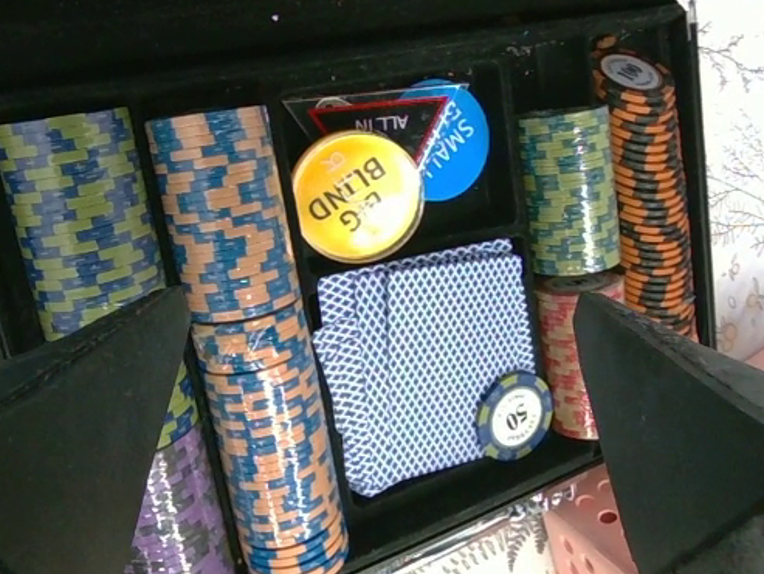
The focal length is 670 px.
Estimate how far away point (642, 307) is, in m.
0.303
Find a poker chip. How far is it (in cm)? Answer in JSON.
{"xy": [513, 414], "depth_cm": 28.8}
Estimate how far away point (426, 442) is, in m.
0.273
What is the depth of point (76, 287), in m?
0.194
